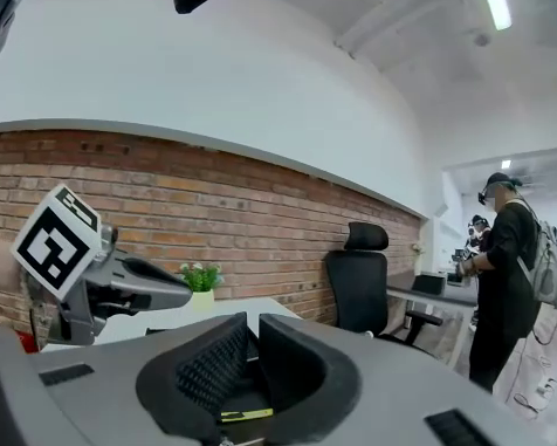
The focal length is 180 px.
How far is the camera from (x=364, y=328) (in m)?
1.028

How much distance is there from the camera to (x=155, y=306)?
16.1 cm

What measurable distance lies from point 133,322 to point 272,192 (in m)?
0.844

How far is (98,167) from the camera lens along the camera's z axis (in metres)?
0.496

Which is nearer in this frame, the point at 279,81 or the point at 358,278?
the point at 279,81

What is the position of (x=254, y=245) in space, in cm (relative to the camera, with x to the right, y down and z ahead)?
(-11.9, 11.2, 87.3)

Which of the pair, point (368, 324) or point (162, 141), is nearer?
point (162, 141)

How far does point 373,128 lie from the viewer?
1384 mm

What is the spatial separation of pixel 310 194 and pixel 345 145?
1.384 feet

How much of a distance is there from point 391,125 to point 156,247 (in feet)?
7.548

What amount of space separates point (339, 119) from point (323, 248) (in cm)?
87.8

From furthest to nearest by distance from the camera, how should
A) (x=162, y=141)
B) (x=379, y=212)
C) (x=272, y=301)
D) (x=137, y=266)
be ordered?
(x=379, y=212)
(x=272, y=301)
(x=162, y=141)
(x=137, y=266)

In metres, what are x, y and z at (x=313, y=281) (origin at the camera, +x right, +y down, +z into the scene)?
(0.220, 0.362, 1.078)

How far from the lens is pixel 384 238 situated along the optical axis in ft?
3.771

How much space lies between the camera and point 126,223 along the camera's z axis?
0.563 meters

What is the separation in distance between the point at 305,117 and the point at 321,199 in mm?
505

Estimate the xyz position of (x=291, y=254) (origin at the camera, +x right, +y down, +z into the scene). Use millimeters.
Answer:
(78, 178, 997)

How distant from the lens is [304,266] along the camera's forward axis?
1044 millimetres

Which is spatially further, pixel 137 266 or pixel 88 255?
pixel 137 266

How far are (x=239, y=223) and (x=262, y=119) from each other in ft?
1.681

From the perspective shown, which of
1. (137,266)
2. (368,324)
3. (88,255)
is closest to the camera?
(88,255)

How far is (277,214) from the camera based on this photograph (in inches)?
37.61

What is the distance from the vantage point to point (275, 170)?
0.961 metres
